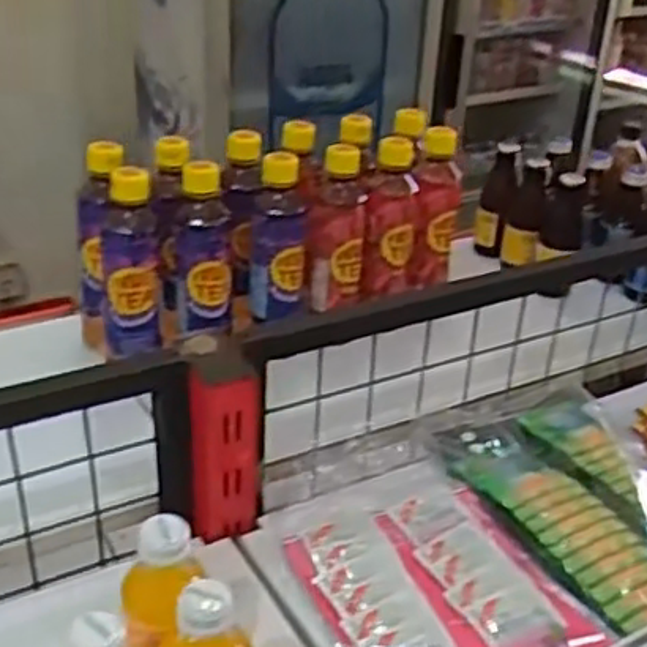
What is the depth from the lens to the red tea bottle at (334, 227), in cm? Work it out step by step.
Edge pixels: (341, 142), (334, 308)
Real size across the view ≈ 16.2 cm
Apparent size = √((341 − 334)² + (308 − 142)²) = 166 px
Focal length ≈ 900 px
Depth = focal length × real size ÷ apparent size = 900 × 16.2 ÷ 166 = 87.8 cm
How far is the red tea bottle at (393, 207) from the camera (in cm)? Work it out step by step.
Edge pixels: (396, 136), (386, 295)
Real size across the view ≈ 16.2 cm
Apparent size = √((396 − 386)² + (295 − 136)²) = 159 px
Depth = focal length × real size ÷ apparent size = 900 × 16.2 ÷ 159 = 91.7 cm
